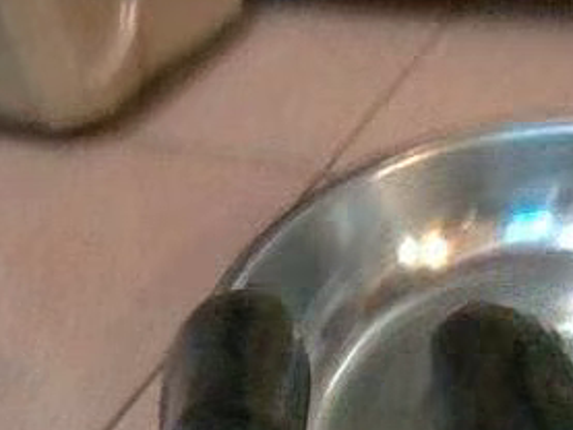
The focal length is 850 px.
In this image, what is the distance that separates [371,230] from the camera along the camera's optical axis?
0.727ft

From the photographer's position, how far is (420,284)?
220 mm

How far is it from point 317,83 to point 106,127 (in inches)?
3.09

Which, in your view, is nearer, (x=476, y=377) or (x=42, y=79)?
(x=476, y=377)

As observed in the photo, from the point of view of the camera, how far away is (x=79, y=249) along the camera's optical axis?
0.846 feet

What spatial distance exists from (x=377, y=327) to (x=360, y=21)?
0.17 metres

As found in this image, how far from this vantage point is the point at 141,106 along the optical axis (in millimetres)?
320

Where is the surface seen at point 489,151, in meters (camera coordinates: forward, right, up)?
(0.223, 0.053, 0.016)

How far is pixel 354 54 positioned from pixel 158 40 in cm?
7.3

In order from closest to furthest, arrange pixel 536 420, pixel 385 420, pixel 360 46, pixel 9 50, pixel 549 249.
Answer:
pixel 536 420 → pixel 385 420 → pixel 549 249 → pixel 9 50 → pixel 360 46

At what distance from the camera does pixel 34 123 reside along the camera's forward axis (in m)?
0.30

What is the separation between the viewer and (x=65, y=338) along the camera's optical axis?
22.6cm

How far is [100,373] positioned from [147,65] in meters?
0.13

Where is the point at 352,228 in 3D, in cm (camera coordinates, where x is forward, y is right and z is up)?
(22.0, 1.7, -0.4)

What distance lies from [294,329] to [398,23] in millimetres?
255

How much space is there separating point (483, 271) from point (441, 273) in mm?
11

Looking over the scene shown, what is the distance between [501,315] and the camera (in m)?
0.10

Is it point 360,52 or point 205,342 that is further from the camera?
point 360,52

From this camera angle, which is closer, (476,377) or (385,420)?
(476,377)

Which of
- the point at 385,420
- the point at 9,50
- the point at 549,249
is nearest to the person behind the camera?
the point at 385,420

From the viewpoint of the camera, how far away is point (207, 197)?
268 mm

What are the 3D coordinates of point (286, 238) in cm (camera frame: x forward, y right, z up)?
(21.0, 0.0, -0.6)

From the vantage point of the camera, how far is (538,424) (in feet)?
0.24
